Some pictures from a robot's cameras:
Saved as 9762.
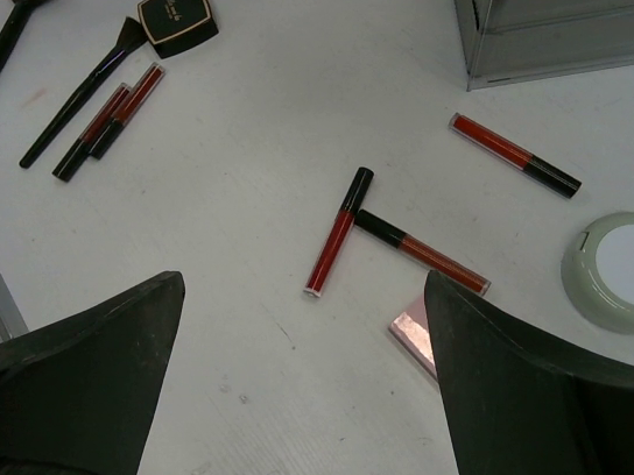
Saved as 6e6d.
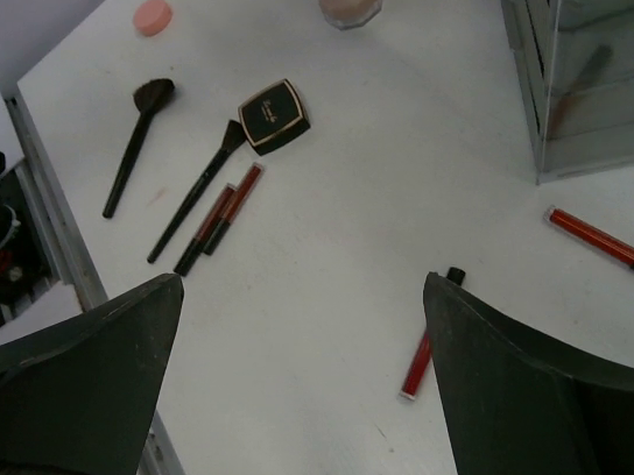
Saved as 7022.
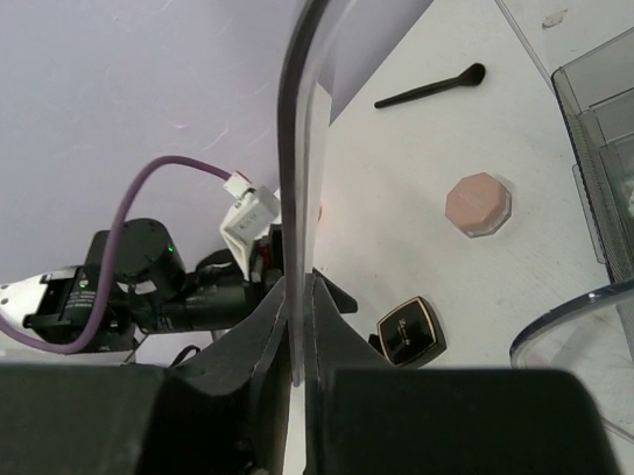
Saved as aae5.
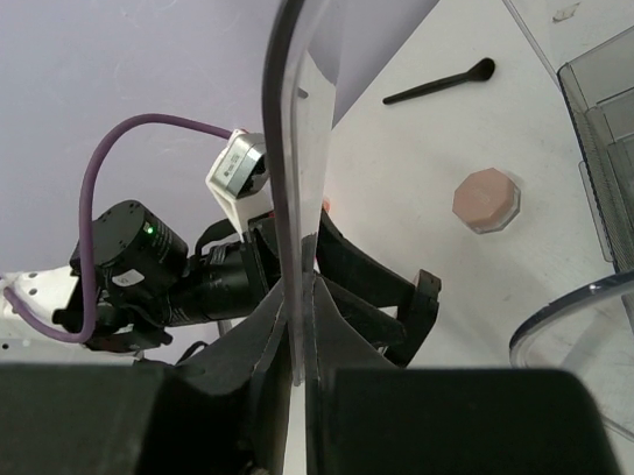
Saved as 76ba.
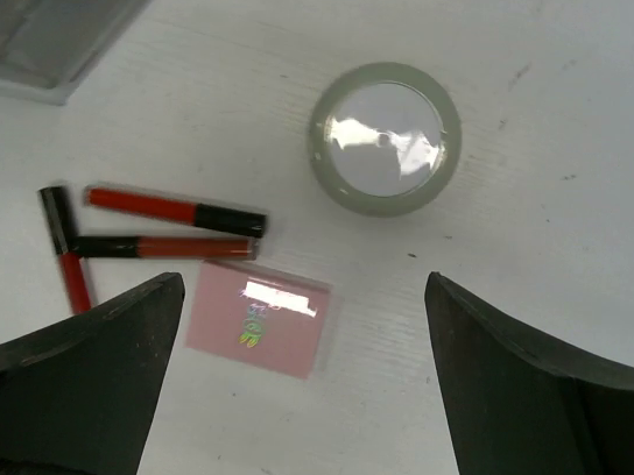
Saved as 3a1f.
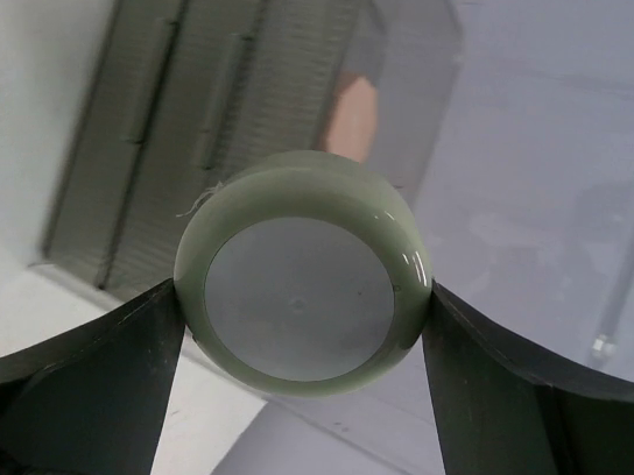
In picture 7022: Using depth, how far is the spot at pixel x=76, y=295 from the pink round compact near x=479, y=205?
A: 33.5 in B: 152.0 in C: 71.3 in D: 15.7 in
D
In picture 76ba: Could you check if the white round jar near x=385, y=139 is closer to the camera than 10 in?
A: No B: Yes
B
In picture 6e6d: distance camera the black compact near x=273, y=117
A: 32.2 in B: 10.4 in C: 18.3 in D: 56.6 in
C
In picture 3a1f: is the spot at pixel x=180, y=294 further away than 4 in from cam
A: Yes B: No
A
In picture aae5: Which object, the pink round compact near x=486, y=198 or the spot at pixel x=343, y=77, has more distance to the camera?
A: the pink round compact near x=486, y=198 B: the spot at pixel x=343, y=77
B
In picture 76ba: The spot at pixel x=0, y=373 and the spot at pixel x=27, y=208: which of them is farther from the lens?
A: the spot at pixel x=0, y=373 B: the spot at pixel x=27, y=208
B
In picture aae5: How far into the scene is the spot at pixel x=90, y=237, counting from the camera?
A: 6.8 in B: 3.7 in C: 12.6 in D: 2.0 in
C
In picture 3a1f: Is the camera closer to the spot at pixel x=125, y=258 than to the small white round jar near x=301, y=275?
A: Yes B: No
B
